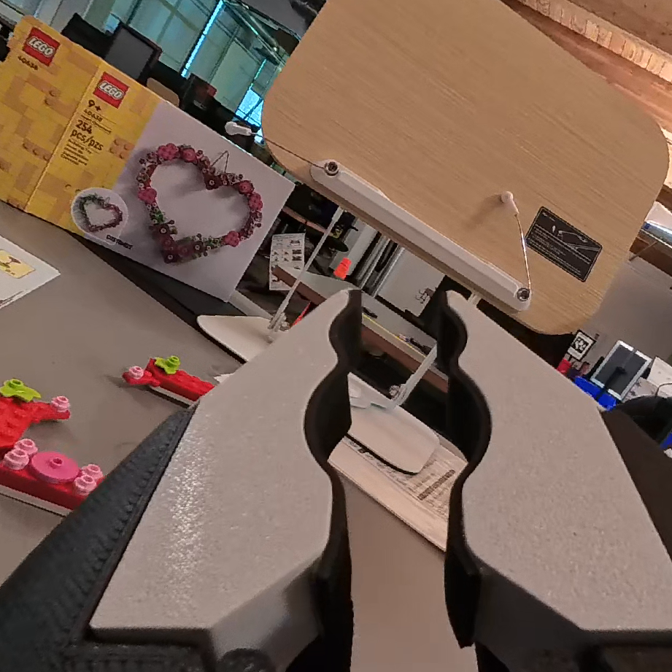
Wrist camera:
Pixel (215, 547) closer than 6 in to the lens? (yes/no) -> Yes.
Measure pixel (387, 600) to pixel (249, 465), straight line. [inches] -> 9.0 in or so.
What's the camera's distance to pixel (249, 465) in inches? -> 3.4 in.
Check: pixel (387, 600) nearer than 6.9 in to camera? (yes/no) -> No.
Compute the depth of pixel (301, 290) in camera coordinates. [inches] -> Around 72.7 in.
